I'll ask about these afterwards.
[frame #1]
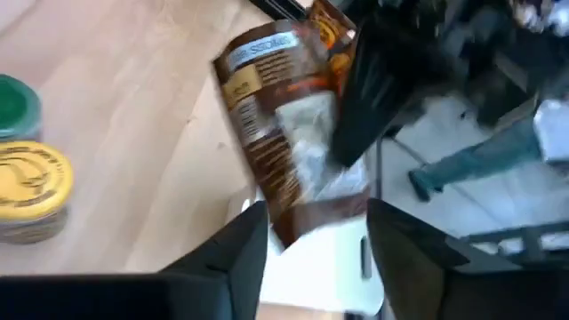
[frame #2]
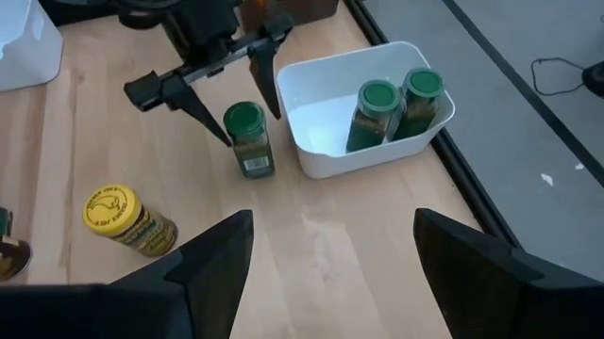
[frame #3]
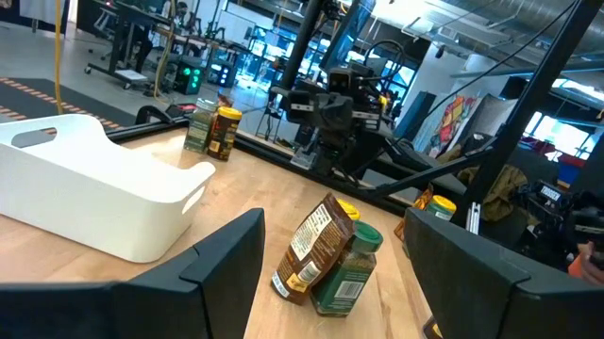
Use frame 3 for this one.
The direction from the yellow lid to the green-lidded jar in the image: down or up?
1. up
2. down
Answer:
2. down
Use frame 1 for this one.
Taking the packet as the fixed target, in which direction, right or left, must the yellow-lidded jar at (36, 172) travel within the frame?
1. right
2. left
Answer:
1. right
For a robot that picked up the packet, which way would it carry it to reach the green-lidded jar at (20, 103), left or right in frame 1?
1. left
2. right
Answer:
1. left
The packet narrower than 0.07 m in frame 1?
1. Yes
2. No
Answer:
1. Yes
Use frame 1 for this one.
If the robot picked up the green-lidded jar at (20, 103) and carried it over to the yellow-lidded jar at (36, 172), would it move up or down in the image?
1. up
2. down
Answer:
2. down
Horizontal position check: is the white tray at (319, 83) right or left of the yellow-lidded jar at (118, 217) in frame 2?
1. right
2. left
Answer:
1. right
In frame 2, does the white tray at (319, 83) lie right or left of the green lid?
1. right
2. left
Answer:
2. left
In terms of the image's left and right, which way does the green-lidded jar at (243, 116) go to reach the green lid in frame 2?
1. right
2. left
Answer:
1. right
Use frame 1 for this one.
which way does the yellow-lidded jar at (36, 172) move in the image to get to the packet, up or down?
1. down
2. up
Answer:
2. up
